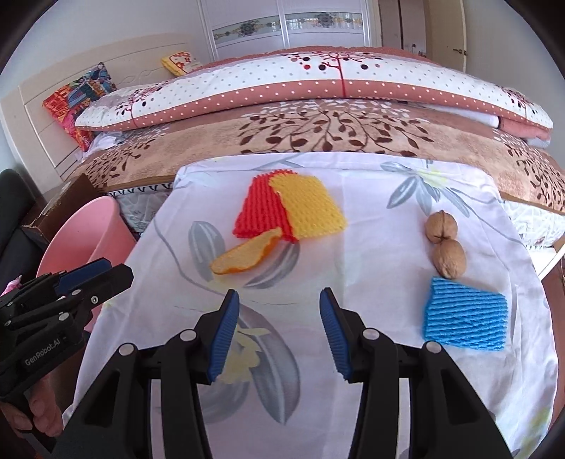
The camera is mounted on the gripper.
(1) If you stretched a string from pixel (297, 90) straight to pixel (391, 341), how long would it be? Give it in millimetres.
Solution: 515 millimetres
(2) Distance from camera: which is greater, pixel (391, 341) or pixel (348, 287)?
Solution: pixel (348, 287)
(3) Depth-wise, which is further back, pixel (183, 198) or pixel (340, 283)?
Solution: pixel (183, 198)
(4) Range to pixel (284, 317)? Give it in millimetres.
Solution: 159 millimetres
(5) Give me the depth of pixel (116, 211). Give it in millimetres.
Solution: 237 millimetres
(6) From this vantage point, how far off is pixel (297, 90)? Give it in millimetres.
Solution: 414 millimetres
